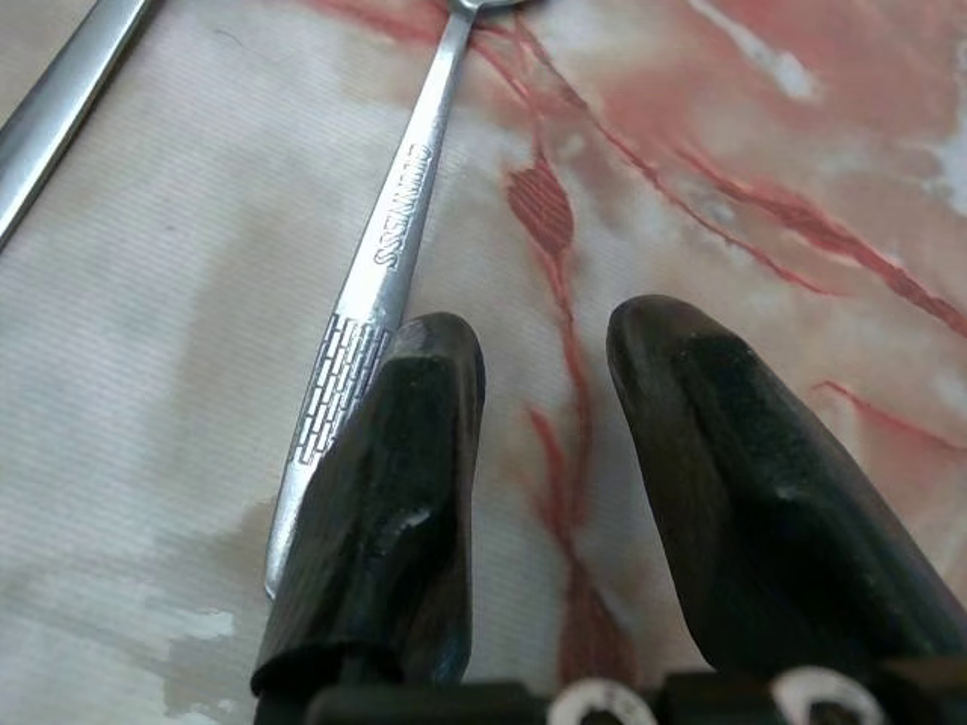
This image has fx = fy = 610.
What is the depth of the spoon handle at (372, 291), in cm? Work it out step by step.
Physical size ≈ 1.1 cm
Edges: (345, 281), (404, 304)
Size in pixels = √((404 − 345)² + (304 − 281)²) = 63 px
Depth = focal length × physical size / size in pixels = 610 × 1.1 / 63 = 10.7 cm
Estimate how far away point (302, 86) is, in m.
0.122
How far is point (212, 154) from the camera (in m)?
0.113
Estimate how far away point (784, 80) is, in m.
0.161
